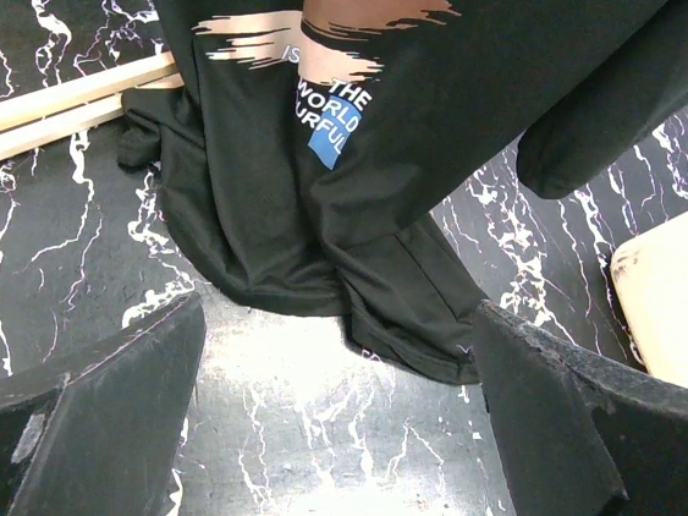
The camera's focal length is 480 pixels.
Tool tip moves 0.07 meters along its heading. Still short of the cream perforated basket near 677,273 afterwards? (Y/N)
Y

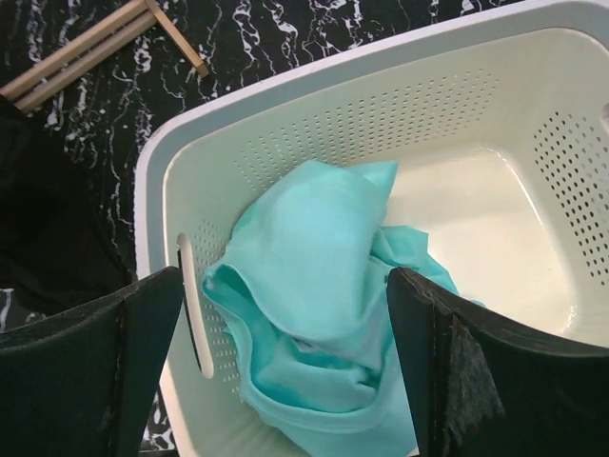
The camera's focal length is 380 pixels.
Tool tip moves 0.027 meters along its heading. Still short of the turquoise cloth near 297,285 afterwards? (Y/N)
Y

